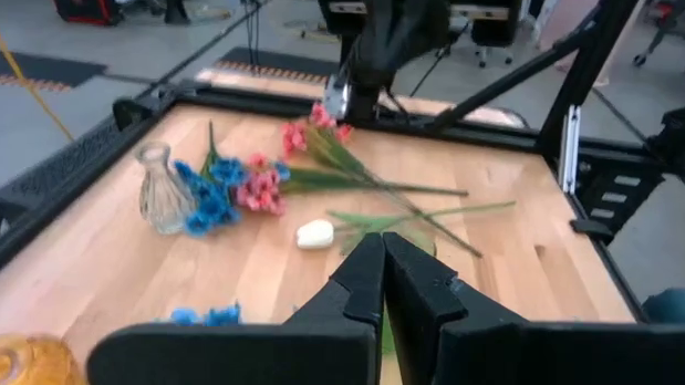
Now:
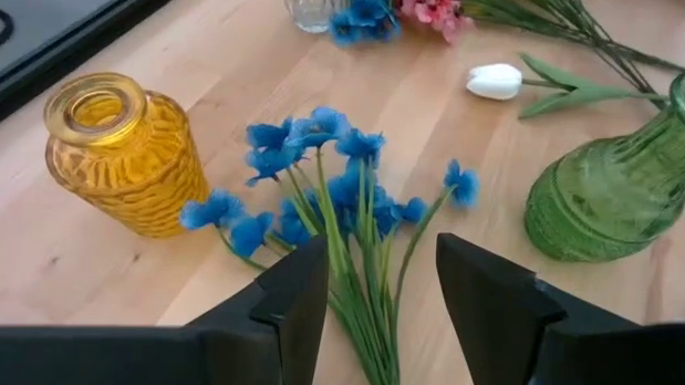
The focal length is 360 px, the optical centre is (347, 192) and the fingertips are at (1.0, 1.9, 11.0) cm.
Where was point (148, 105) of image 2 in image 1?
[34, 351]
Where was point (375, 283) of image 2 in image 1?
out of view
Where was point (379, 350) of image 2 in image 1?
out of view
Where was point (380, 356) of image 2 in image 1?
out of view
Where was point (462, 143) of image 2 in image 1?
[302, 289]
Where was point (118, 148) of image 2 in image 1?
out of view
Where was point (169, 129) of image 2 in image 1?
[52, 364]
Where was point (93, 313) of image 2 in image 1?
out of view
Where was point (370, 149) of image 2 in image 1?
[227, 320]
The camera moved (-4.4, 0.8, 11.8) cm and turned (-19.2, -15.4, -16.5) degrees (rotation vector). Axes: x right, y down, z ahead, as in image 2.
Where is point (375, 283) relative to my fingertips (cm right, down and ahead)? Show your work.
Same point in image 1: out of view, so can't triangulate
Estimated depth ≈ 22.2 cm
Right of the camera = (x − centre x) × depth ÷ focal length = (375 − 347) × 22.2 ÷ 360 = 1.7 cm
Down from the camera = (y − centre y) × depth ÷ focal length = (283 − 192) × 22.2 ÷ 360 = 5.6 cm
From the fingertips = (right, down, depth) − fingertips = (1.7, 5.6, 22.2) − (1.0, 1.9, 11.0) = (0.7, 3.7, 11.2) cm
Would the fingertips close on that exact spot? no
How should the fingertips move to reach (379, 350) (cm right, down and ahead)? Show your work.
Same point in image 1: out of view, so can't triangulate
Estimated depth ≈ 20.1 cm
Right of the camera = (x − centre x) × depth ÷ focal length = (379 − 347) × 20.1 ÷ 360 = 1.8 cm
Down from the camera = (y − centre y) × depth ÷ focal length = (350 − 192) × 20.1 ÷ 360 = 8.8 cm
From the fingertips = (right, down, depth) − fingertips = (1.8, 8.8, 20.1) − (1.0, 1.9, 11.0) = (0.8, 6.9, 9.1) cm
Would the fingertips close on that exact spot? no
